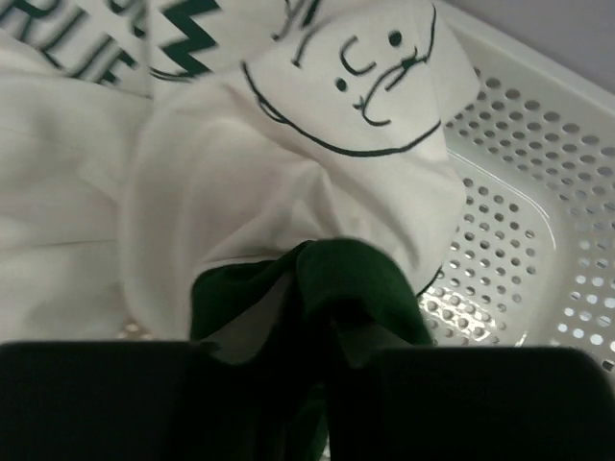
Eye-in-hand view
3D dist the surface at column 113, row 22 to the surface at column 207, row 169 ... 7.9 centimetres
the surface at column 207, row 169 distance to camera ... 16.2 centimetres
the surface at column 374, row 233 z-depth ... 15.7 centimetres
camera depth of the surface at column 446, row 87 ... 17.4 centimetres
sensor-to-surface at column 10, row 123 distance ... 15.6 centimetres
